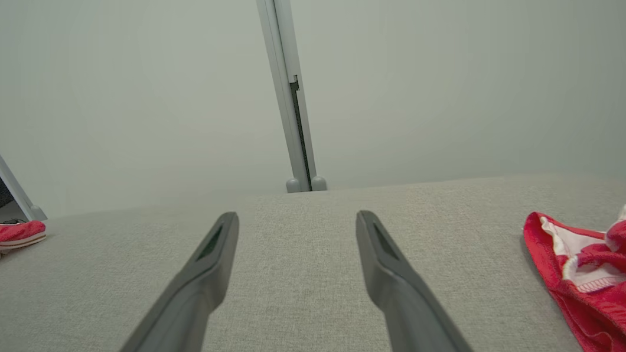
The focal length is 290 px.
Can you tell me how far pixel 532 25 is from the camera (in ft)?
1.95

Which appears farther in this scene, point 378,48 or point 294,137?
point 294,137

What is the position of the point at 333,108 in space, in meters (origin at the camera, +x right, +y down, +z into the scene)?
(0.048, -0.158, 0.701)

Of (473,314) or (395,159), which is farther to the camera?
(395,159)

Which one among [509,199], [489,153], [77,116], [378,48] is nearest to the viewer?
[509,199]

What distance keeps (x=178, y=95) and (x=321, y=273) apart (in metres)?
0.65

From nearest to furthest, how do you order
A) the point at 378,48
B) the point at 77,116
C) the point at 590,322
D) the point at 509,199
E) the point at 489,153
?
the point at 590,322
the point at 509,199
the point at 378,48
the point at 489,153
the point at 77,116

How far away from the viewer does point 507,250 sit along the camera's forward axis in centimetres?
27.4

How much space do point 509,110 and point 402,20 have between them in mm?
302

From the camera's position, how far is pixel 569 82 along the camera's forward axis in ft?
2.05

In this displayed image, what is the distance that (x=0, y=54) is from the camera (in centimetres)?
71.6

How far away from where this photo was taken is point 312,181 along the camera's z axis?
782 mm

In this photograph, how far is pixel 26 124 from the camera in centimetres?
80.0

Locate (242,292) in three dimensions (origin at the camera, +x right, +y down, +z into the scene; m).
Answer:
(-0.066, 0.108, 0.260)

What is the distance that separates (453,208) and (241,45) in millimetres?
563

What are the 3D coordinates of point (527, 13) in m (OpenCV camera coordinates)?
(0.408, -0.310, 0.586)

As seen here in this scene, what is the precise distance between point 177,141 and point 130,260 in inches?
20.13

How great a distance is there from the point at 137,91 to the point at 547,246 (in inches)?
33.71

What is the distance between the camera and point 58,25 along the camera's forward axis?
2.219 feet

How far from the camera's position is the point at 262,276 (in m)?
0.28

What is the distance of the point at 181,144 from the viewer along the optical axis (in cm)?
78.0

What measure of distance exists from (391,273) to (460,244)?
9.66 inches

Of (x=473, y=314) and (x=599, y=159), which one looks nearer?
(x=473, y=314)
